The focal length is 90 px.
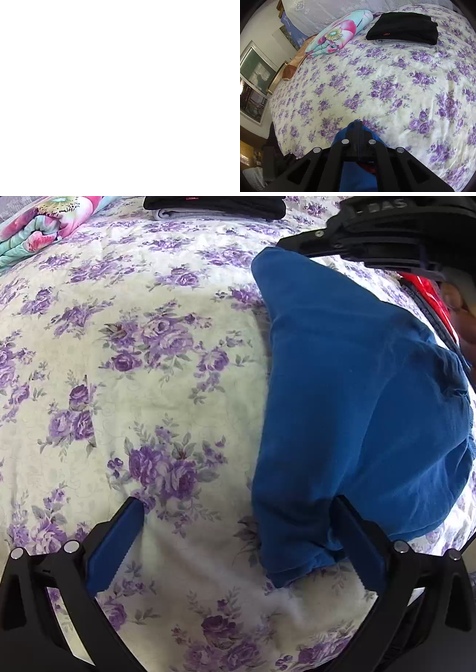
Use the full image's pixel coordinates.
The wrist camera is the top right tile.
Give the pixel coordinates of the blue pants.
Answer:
[356, 177]

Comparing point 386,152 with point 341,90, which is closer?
point 386,152

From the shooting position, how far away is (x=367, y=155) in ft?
0.216

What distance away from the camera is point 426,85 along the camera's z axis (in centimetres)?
15.5

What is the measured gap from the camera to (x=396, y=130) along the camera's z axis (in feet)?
0.478

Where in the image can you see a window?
(253, 83)

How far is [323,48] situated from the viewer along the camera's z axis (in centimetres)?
42.0

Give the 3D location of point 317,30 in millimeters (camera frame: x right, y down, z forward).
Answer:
(-449, -776, 699)

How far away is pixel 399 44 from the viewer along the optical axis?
254 millimetres

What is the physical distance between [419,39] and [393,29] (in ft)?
0.302

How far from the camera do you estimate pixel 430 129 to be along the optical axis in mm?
117

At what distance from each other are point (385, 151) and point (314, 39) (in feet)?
2.505

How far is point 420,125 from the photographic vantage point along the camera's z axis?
0.130 metres

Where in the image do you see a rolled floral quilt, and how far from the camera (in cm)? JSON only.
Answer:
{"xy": [337, 32], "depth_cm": 33.2}

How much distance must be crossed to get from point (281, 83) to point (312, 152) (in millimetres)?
990

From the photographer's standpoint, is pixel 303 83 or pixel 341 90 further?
pixel 303 83

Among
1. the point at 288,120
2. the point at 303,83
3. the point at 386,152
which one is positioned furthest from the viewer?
the point at 303,83

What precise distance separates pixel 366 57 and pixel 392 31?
137mm

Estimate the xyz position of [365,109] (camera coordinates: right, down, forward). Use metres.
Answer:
(0.015, 0.020, 0.195)

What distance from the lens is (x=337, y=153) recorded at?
0.204 ft
